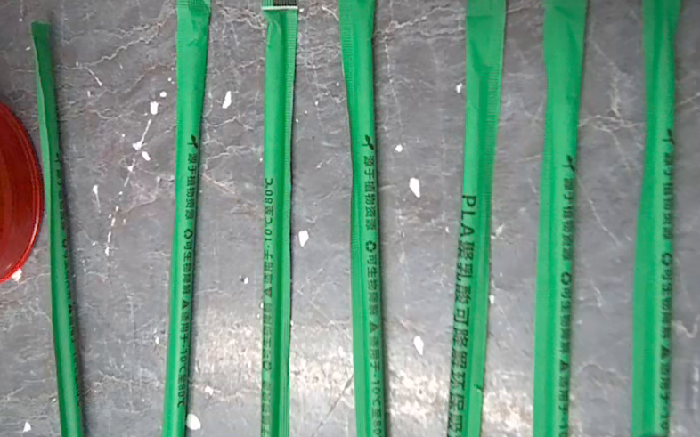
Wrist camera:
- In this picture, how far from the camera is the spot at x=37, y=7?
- 0.268 m
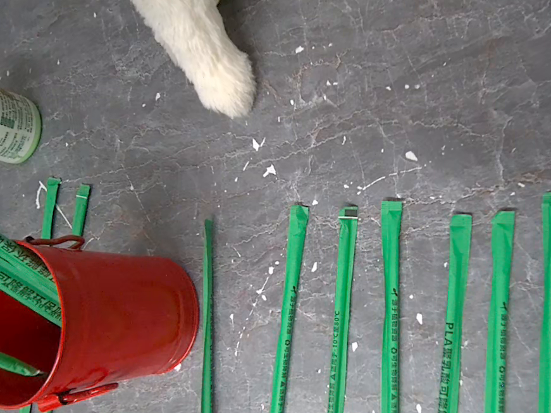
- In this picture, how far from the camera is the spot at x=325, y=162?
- 0.321 m
